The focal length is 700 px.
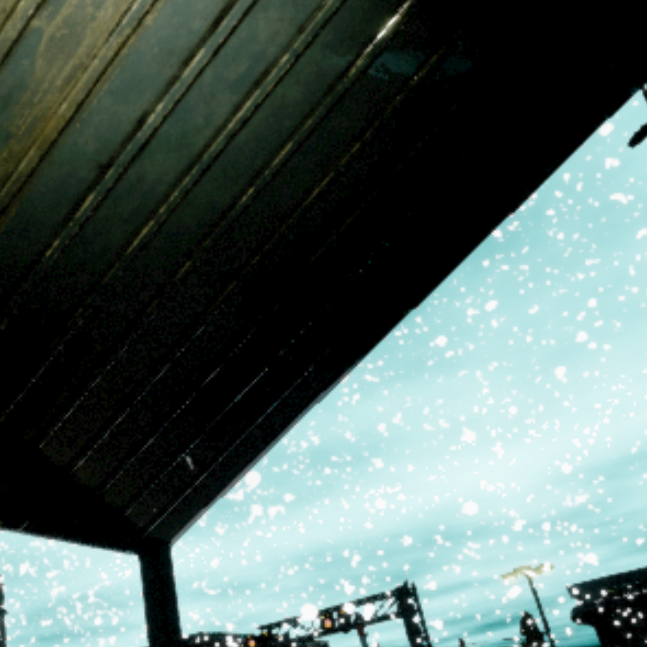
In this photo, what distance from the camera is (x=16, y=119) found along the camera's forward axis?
3.85m

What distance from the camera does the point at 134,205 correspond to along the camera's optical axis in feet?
15.1

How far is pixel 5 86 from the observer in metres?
3.73

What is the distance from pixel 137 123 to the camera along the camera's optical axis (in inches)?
169

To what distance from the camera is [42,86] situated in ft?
12.6

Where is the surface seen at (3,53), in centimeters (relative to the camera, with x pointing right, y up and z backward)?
(-169, 137, -364)

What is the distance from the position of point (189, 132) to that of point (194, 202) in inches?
19.3

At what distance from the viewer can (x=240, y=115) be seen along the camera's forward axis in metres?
4.70

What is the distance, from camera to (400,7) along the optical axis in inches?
195

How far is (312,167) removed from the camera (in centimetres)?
530

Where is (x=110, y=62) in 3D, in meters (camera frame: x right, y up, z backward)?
(-1.23, 1.41, -4.01)

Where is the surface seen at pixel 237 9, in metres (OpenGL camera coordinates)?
(-0.56, 1.72, -4.30)

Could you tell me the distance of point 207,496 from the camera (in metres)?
7.09
